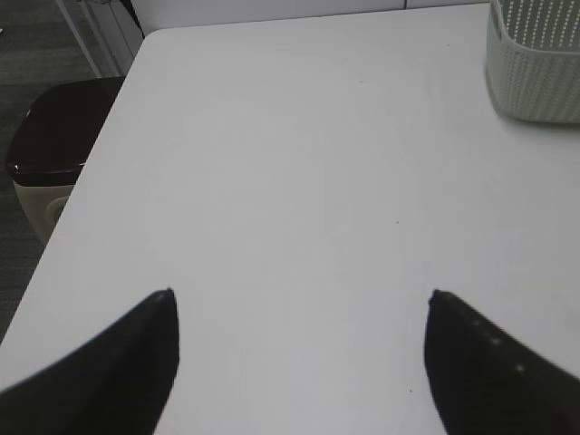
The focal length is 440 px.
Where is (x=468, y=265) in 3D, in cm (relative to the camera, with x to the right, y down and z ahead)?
(14.4, 5.1, 36.4)

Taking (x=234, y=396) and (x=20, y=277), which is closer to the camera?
(x=234, y=396)

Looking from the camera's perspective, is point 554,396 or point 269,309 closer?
point 554,396

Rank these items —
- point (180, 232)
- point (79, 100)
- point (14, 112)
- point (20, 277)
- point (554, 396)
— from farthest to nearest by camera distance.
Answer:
1. point (14, 112)
2. point (20, 277)
3. point (79, 100)
4. point (180, 232)
5. point (554, 396)

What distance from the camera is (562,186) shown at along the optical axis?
0.40m

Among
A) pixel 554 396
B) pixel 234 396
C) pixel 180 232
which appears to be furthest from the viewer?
pixel 180 232

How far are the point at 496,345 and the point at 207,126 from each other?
447 mm

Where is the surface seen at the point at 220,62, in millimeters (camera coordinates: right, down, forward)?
(-89, -179, 572)

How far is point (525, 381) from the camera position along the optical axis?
7.6 centimetres

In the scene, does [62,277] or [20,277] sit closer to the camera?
[62,277]

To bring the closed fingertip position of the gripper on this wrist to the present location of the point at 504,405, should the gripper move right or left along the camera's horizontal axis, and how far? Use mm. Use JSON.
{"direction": "right", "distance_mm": 35}

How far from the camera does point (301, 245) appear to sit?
0.39 m

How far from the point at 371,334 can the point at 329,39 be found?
0.40 meters

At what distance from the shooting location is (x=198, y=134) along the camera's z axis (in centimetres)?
49.2

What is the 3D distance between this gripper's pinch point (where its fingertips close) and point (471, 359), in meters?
0.04

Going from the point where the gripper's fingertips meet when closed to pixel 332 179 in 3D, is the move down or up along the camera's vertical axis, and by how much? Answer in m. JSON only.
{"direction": "up", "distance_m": 0.054}

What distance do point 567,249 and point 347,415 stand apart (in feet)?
0.73

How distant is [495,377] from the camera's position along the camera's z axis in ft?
0.27

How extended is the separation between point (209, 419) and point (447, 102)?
386mm

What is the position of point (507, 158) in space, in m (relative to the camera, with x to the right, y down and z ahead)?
(0.208, -0.043, 0.431)

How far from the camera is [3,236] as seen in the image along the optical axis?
1.35m

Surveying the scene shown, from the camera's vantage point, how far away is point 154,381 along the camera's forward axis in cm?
10.3

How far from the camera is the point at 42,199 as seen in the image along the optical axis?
75.7 cm

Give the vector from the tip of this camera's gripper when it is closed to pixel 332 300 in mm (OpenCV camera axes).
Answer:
(31, 46, 234)

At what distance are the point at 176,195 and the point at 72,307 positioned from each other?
13.4 centimetres

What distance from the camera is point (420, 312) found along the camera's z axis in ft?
1.12

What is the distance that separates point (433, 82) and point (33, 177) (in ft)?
2.08
